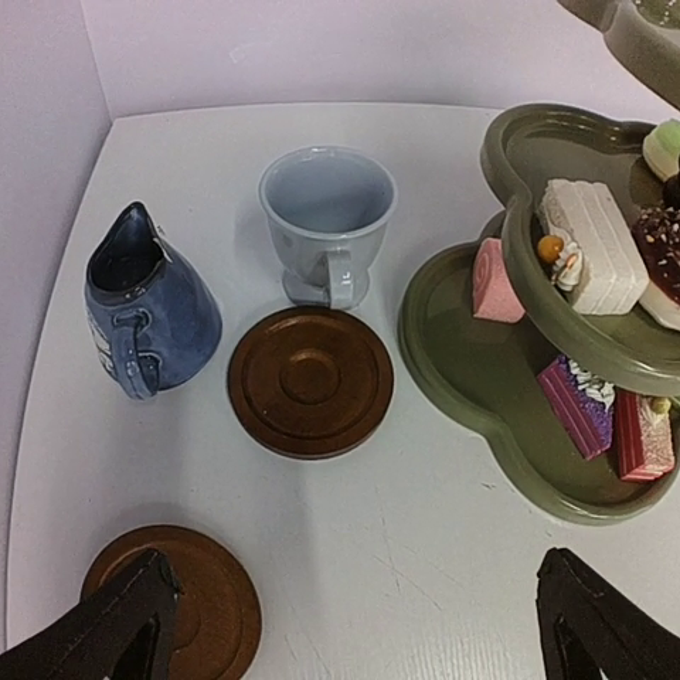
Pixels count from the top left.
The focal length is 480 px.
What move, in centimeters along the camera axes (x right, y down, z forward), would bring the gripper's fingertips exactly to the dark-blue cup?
-12.1, -5.8, 17.4

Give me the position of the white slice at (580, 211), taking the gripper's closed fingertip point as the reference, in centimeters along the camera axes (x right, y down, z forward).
10.4, -10.9, 11.3

